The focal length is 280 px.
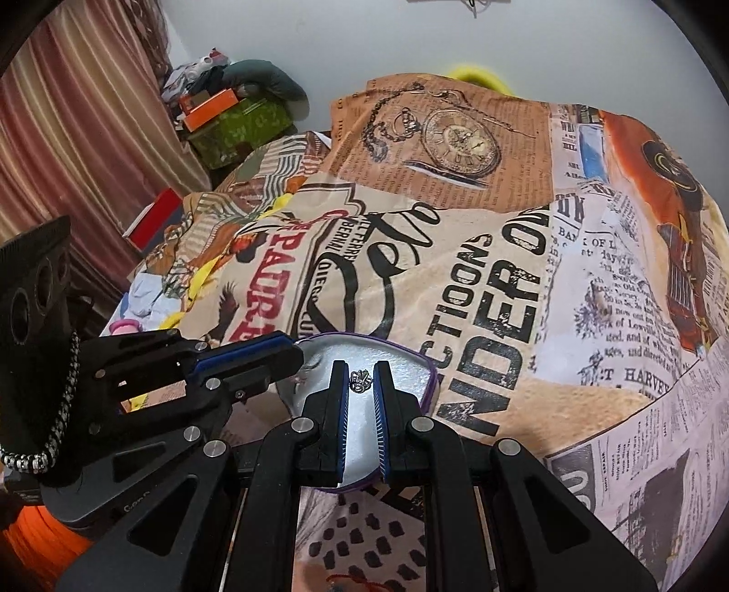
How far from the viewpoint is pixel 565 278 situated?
0.566 ft

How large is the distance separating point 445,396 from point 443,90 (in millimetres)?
495

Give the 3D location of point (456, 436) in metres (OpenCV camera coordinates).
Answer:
(0.030, 0.039, 0.072)

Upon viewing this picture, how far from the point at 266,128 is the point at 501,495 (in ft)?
5.403

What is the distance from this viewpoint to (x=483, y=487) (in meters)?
0.061

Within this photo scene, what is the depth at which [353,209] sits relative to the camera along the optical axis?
372 millimetres

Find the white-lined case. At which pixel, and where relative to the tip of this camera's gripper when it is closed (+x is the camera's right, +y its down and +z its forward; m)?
[401,364], offset (0.025, 0.000, 0.029)

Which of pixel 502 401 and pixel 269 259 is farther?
pixel 269 259

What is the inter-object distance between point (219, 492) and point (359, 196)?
38.4 centimetres

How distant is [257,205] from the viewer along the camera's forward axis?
0.793m

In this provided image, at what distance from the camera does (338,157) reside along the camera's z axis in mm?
389

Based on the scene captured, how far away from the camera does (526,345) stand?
0.158 m

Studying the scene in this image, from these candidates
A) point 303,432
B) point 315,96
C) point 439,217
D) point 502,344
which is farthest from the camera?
point 315,96

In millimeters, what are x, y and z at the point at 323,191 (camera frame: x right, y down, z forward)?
(-47, -162, 393)

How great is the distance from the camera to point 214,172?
4.717ft

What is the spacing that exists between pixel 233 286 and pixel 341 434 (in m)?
0.221

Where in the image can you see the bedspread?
(478, 228)

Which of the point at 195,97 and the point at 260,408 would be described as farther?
the point at 195,97

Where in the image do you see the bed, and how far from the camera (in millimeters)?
(478, 283), 190 millimeters

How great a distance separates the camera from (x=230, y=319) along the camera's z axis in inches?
9.49
